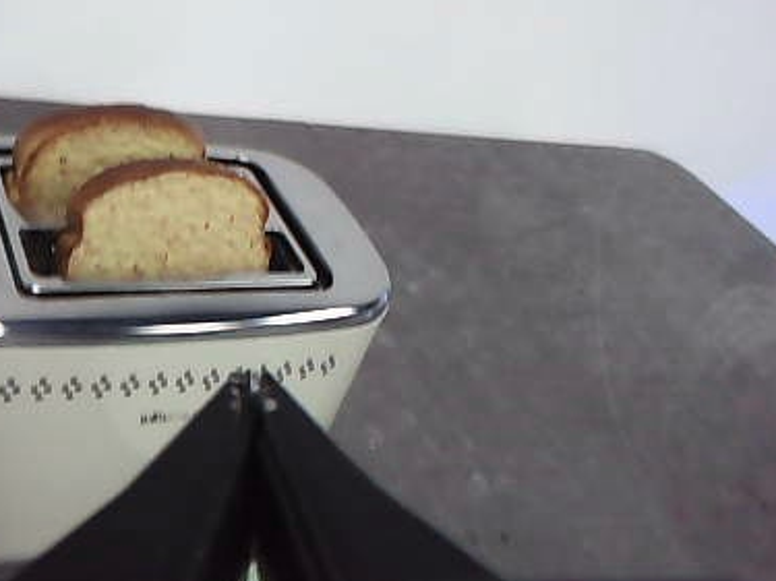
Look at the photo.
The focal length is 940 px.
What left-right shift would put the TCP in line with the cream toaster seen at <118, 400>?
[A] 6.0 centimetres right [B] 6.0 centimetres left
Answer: [B]
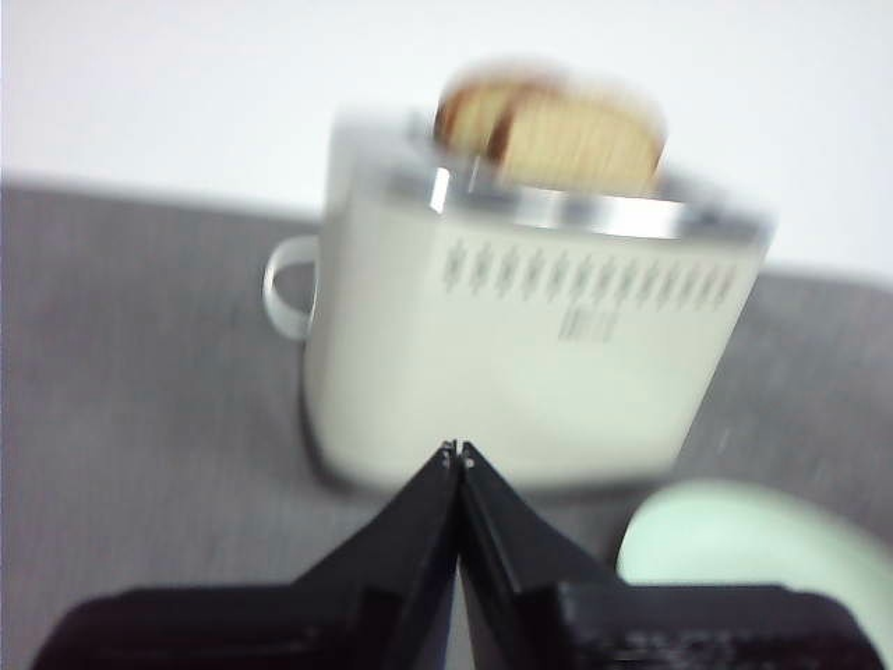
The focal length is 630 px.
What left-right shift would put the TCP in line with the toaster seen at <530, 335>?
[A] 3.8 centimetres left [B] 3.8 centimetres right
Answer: [B]
